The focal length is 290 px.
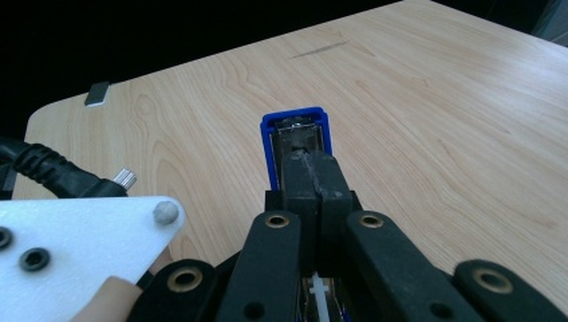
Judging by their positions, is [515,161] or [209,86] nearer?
[515,161]

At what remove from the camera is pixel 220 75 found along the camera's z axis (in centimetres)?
36.4

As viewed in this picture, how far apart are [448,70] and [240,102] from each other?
0.237 m

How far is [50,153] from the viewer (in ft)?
0.248

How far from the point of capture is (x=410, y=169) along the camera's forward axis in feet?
0.768

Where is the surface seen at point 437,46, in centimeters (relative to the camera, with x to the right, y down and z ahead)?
(19.7, -14.7, 36.7)

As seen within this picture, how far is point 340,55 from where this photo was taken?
14.67 inches

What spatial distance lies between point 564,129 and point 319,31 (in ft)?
1.011

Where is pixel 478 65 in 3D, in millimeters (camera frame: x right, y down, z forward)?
(224, -110, 330)

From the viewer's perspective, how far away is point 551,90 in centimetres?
28.6

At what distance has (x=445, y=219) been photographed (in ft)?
0.659

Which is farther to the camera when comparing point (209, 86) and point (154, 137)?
point (209, 86)

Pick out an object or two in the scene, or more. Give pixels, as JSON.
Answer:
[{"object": "raised blue lid", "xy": [295, 126]}]

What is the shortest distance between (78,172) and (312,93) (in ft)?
0.886

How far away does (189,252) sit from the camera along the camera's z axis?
7.88 inches

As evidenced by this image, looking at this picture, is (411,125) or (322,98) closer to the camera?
(411,125)

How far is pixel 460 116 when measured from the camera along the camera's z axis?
272 millimetres

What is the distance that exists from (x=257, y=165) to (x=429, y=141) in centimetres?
15.1
